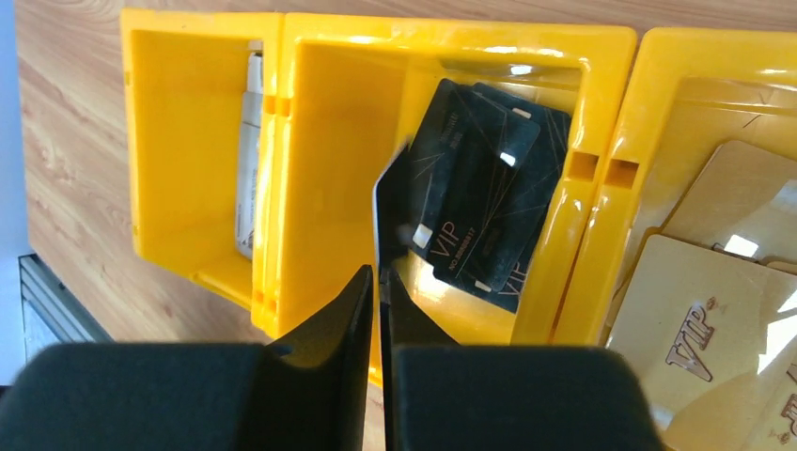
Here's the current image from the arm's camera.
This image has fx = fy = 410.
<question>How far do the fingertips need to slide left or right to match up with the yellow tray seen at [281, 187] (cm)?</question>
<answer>Left 4.1 cm</answer>
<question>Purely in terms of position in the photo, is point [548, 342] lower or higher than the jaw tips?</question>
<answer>Lower</answer>
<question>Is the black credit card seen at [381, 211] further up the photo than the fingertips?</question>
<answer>Yes</answer>
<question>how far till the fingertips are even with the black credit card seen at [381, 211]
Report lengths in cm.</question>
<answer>4.8 cm</answer>
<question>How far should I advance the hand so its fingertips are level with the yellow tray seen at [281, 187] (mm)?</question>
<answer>38 mm</answer>
